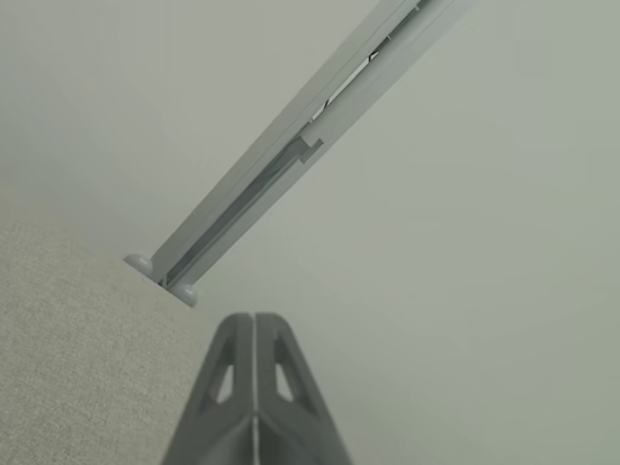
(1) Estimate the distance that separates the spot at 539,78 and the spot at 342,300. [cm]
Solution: 31.9 centimeters
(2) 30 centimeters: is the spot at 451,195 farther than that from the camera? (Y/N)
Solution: Y
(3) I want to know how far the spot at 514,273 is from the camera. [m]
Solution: 0.668 meters
